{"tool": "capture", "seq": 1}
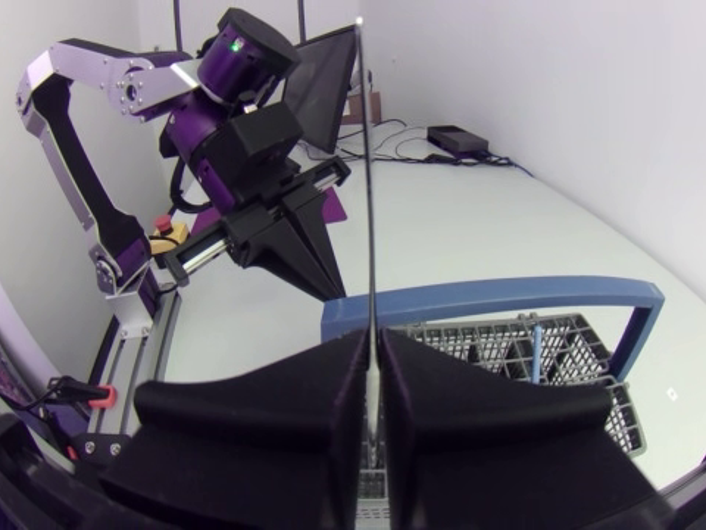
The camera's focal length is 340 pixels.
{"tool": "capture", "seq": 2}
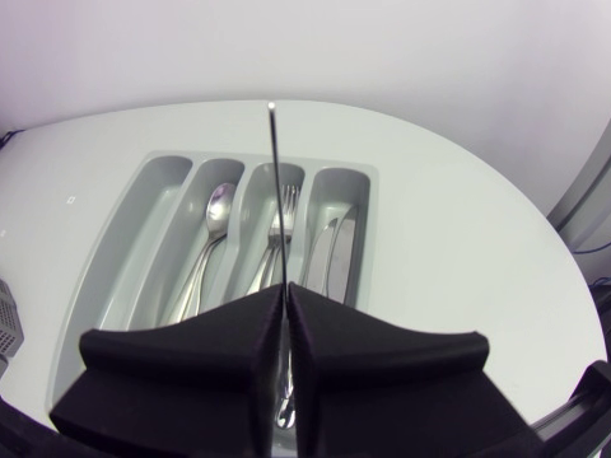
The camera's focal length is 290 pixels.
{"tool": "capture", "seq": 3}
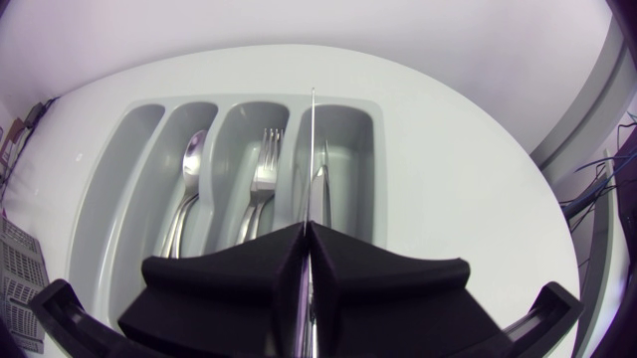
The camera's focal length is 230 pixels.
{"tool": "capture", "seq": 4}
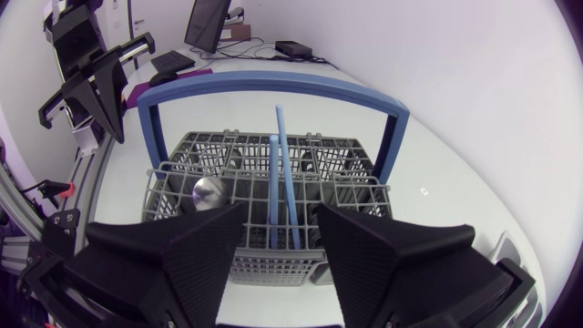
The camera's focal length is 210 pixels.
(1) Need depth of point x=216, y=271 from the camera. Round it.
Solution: Looks like 8 cm.
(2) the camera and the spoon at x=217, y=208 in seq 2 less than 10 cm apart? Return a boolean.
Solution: false
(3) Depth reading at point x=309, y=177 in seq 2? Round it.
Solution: Point x=309, y=177 in seq 2 sits about 28 cm away.
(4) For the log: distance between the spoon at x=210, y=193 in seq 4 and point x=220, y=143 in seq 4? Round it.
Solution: approx 9 cm
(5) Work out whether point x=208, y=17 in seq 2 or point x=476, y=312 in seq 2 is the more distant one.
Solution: It would be point x=208, y=17 in seq 2.
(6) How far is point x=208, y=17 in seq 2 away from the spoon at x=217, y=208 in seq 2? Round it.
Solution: Looks like 33 cm.
